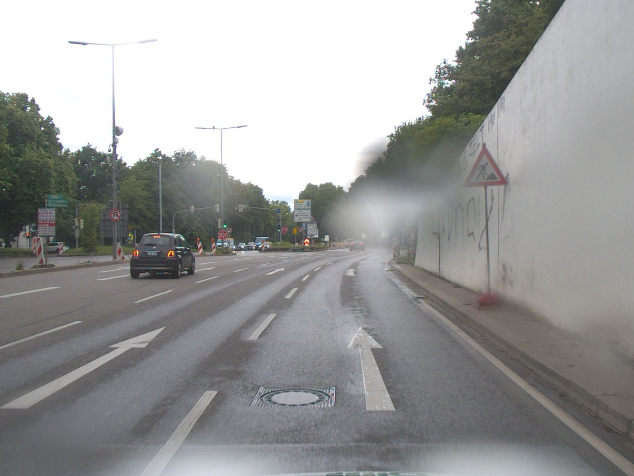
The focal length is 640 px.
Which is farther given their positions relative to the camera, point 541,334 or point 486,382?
point 541,334

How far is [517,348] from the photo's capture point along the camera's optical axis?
8127 millimetres

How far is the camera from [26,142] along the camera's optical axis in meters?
71.3

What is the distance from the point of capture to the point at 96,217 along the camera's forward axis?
62056 mm

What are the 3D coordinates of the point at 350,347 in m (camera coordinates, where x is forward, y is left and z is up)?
(8.66, -0.46, -1.41)

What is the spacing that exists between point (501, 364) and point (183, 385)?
12.1ft

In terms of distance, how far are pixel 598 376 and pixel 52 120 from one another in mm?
79738

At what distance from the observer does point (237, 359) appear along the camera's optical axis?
312 inches

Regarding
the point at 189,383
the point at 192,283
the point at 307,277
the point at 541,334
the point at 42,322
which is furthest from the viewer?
the point at 307,277

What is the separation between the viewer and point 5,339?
9.36 m

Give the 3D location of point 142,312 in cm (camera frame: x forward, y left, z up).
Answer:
(1244, 335, -136)

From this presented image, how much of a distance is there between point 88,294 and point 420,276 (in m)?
10.3

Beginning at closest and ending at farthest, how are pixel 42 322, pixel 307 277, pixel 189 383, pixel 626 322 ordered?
pixel 189 383 < pixel 626 322 < pixel 42 322 < pixel 307 277

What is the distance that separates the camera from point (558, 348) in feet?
25.3

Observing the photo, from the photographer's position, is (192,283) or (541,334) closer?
(541,334)

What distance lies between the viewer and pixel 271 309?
42.8ft

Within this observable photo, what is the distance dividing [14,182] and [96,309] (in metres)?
67.0

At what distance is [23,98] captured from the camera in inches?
2959

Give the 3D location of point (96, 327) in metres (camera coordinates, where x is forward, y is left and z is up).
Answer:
(10.44, 3.54, -1.37)

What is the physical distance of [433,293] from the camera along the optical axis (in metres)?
15.7

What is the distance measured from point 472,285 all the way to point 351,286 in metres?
4.19

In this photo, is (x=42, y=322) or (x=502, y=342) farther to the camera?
(x=42, y=322)

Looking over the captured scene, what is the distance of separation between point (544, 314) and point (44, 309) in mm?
9286
